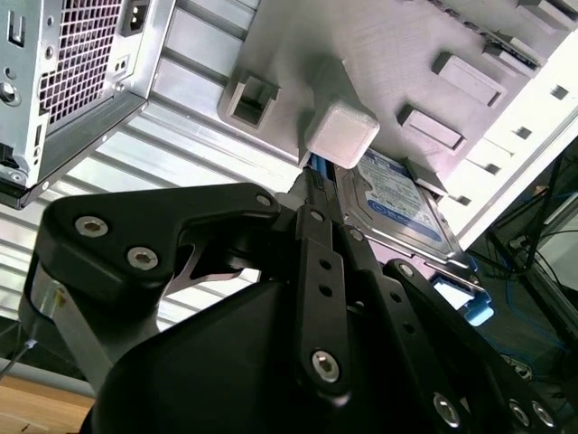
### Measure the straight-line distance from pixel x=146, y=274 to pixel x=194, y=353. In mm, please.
My estimate is 19 millimeters.

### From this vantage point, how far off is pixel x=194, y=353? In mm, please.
63 millimeters.

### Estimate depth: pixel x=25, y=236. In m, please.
I'd say 0.395 meters.

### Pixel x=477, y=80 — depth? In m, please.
0.277 meters.

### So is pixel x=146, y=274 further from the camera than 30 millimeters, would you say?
yes

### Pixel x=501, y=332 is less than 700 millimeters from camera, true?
no

